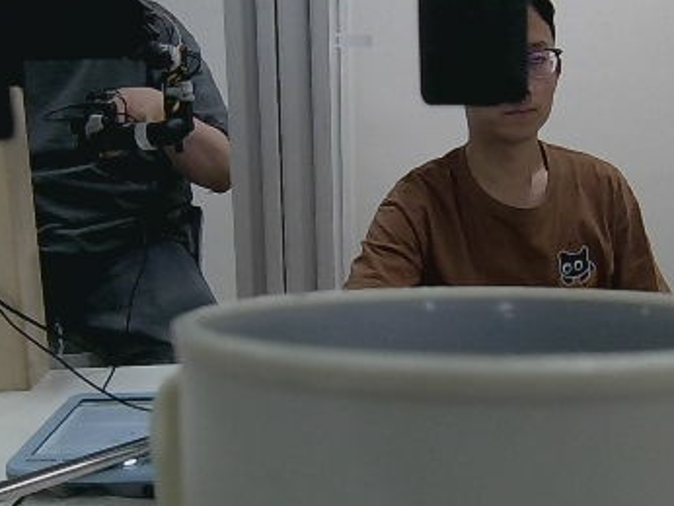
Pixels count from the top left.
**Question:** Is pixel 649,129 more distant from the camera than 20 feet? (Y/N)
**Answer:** N.

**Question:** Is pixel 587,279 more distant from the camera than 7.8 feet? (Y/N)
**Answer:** N.

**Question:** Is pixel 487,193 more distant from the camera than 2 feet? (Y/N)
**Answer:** Y.

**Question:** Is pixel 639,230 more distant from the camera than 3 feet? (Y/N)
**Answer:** Y.

